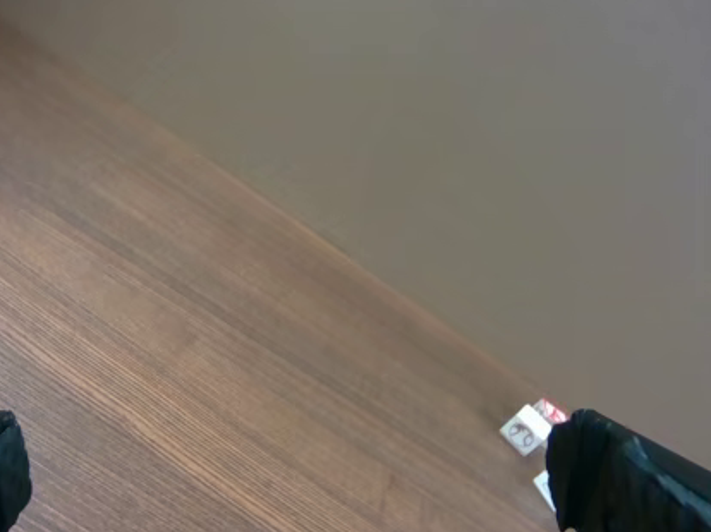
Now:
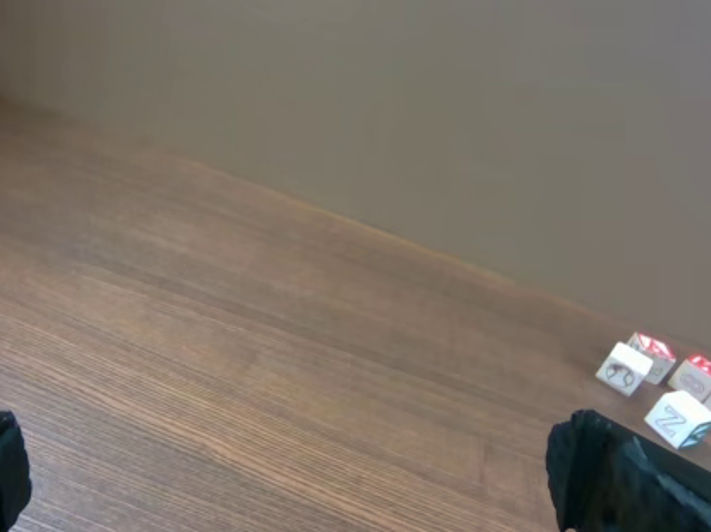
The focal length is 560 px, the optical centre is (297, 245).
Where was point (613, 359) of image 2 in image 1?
[519, 419]
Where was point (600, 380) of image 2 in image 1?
[502, 435]
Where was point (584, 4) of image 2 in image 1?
[574, 87]
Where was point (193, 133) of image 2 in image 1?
[174, 102]
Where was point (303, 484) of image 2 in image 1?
[214, 477]
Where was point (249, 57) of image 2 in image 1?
[251, 45]
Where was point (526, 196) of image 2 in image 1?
[476, 249]
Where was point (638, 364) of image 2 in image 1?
[539, 428]
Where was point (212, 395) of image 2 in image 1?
[141, 369]
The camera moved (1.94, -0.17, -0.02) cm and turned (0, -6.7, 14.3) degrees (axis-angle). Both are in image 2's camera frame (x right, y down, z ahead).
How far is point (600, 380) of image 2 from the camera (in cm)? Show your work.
Same point in image 1: (502, 435)
Lens distortion: small
Without the rotation = (502, 435) rotated by (0, 6.7, -14.3) degrees = (623, 378)
Disparity in x = 623 - 600 = 23 px
Pixels from centre = 623 - 297 = 326 px
Depth = (focal length * move right - pixels from centre * move ahead) / disparity = (560 * 1.94 - 326 * (-0.02)) / 23 = (1086.4 - (-6.52)) / 23 = 1092.92 / 23 = 47.5 cm
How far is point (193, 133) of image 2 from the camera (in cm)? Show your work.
Same point in image 1: (174, 102)
Lens distortion: small
Without the rotation = (174, 102) rotated by (0, 6.7, -14.3) degrees = (210, 131)
Disparity in x = 210 - 193 = 17 px
Pixels from centre = 210 - 297 = -87 px
Depth = (focal length * move right - pixels from centre * move ahead) / disparity = (560 * 1.94 - (-87) * (-0.02)) / 17 = (1086.4 - 1.74) / 17 = 1084.66 / 17 = 63.8 cm
